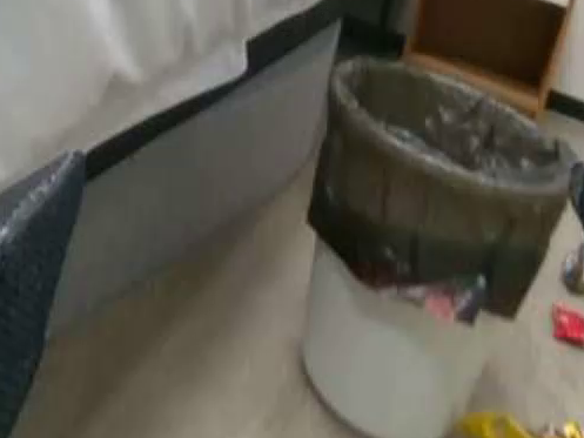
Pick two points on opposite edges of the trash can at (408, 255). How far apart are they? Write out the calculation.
True size: about 20.6 cm
Edges: (317, 240), (534, 276)
Size in pixels = sqrt((534 - 317)^2 + (276 - 240)^2) = 220 px
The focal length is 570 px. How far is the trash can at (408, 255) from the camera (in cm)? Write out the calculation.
Depth = focal length * true size / size in pixels = 570 * 20.6 / 220 = 53.4 cm
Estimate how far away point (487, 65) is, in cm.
170.8
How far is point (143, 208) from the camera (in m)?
0.667
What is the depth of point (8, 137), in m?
0.324
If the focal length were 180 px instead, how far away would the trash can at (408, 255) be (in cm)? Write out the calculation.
Depth = focal length * true size / size in pixels = 180 * 20.6 / 220 = 16.9 cm
